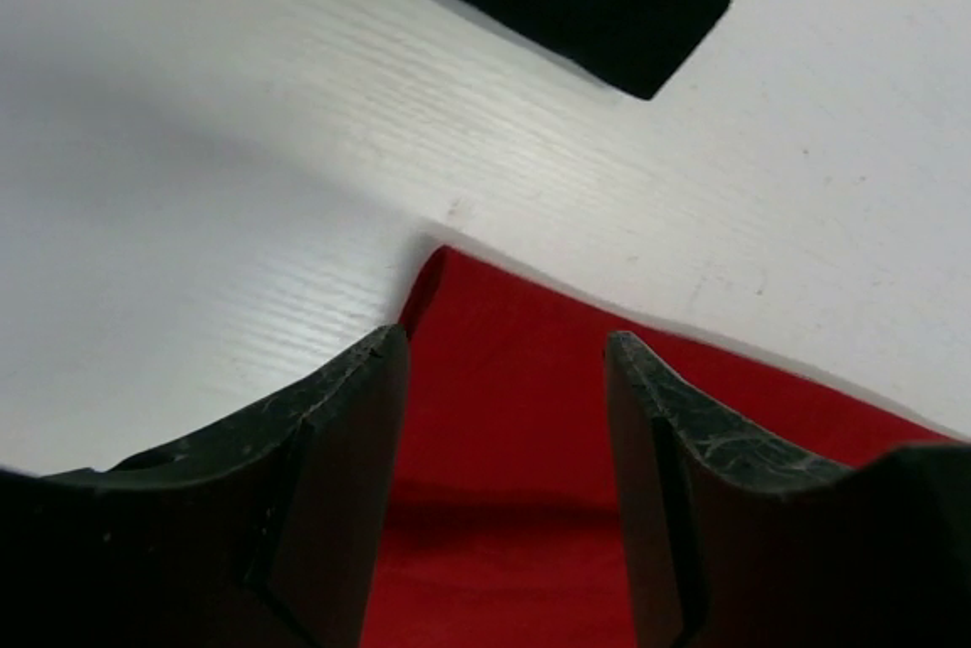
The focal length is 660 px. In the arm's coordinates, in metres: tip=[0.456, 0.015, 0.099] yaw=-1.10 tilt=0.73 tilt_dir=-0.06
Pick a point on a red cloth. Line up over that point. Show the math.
Red cloth: pixel (499, 574)
Where the gripper would land: (413, 260)
Error right in the picture ≈ 0.029 m
Error up in the picture ≈ -0.138 m
Picture right, in the arm's axes = (cos(yaw), sin(yaw)) = (cos(-1.10), sin(-1.10)) = (0.454, -0.891)
Picture up, in the arm's axes = (-sin(yaw), cos(yaw)) = (0.891, 0.454)
Move = error right × picture right + error up × picture up = 0.029 × (0.454, -0.891) + (-0.138) × (0.891, 0.454) = (-0.110, -0.088) m
Target = tip + move = (0.456, 0.015) + (-0.110, -0.088) = (0.346, -0.073) m
Length of the move = √((-0.110)² + (-0.088)²) = 0.141 m
Lined up before the move (within 0.02 m)? 0.141 ≥ 0.02, so no
